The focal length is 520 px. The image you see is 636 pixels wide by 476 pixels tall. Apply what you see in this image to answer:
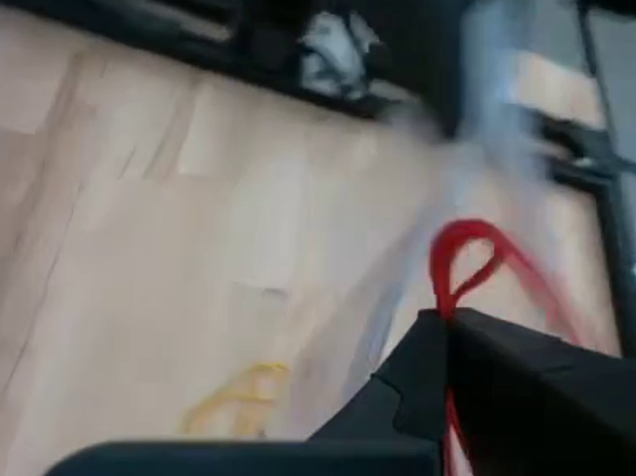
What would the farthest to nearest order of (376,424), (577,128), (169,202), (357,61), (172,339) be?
1. (577,128)
2. (357,61)
3. (169,202)
4. (172,339)
5. (376,424)

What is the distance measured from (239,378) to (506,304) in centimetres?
22.8

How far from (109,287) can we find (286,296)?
110 mm

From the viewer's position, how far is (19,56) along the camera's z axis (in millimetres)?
385

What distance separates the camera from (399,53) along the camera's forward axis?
11.0 cm

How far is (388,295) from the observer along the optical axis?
1.292 ft

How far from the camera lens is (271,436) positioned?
328mm

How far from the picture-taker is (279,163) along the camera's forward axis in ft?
1.36

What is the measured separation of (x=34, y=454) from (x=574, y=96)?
1.994ft

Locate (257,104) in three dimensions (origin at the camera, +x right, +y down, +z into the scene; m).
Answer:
(-0.047, -0.109, 0.431)

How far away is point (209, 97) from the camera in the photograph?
42.0cm

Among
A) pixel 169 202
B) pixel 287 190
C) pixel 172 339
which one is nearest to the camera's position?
pixel 172 339

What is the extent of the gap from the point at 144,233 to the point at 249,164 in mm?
93

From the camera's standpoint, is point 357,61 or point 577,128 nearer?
point 357,61

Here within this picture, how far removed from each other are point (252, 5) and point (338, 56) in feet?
0.28

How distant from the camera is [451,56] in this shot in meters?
0.09

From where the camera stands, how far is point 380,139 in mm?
457

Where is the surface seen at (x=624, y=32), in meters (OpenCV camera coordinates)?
(1.389, -0.940, 2.163)

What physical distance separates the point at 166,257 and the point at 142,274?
0.061 ft

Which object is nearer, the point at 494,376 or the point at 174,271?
the point at 494,376

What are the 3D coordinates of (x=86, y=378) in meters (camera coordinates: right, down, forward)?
(-0.129, 0.080, 0.313)

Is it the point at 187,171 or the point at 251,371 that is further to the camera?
the point at 187,171

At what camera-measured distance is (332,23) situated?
0.43 meters
